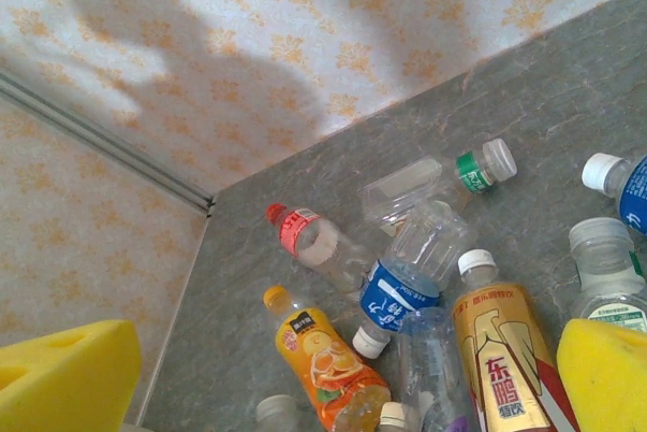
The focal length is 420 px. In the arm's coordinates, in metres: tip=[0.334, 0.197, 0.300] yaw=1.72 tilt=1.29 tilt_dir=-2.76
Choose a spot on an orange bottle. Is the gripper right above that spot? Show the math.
Orange bottle: pixel (347, 391)
Spot straight below the gripper: below the image
Offset right in the image ≈ -0.184 m
Offset up in the image ≈ 0.074 m
Image right, in the arm's axes = (cos(yaw), sin(yaw)) = (cos(1.72), sin(1.72)) = (-0.149, 0.989)
Image up, in the arm's axes = (-sin(yaw), cos(yaw)) = (-0.989, -0.149)
Move = offset right * image right + offset up * image up = -0.184 * (-0.149, 0.989) + 0.074 * (-0.989, -0.149) = (-0.046, -0.193) m
New position = tip + move = (0.334, 0.197) + (-0.046, -0.193) = (0.288, 0.004) m
Length of the move = sqrt((-0.046)^2 + (-0.193)^2) = 0.198 m
Lined up (within 0.02 m)? 0.198 >= 0.02, so no
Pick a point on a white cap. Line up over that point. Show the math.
White cap: pixel (597, 168)
Spot straight below the gripper: below the image
Offset right in the image ≈ 0.063 m
Offset up in the image ≈ 0.195 m
Image right, in the arm's axes = (cos(yaw), sin(yaw)) = (cos(1.72), sin(1.72)) = (-0.149, 0.989)
Image up, in the arm's axes = (-sin(yaw), cos(yaw)) = (-0.989, -0.149)
Move = offset right * image right + offset up * image up = 0.063 * (-0.149, 0.989) + 0.195 * (-0.989, -0.149) = (-0.202, 0.033) m
New position = tip + move = (0.334, 0.197) + (-0.202, 0.033) = (0.132, 0.230) m
Length of the move = sqrt((-0.202)^2 + 0.033^2) = 0.205 m
Lined up to begin with (within 0.02 m)? 0.205 >= 0.02, so no
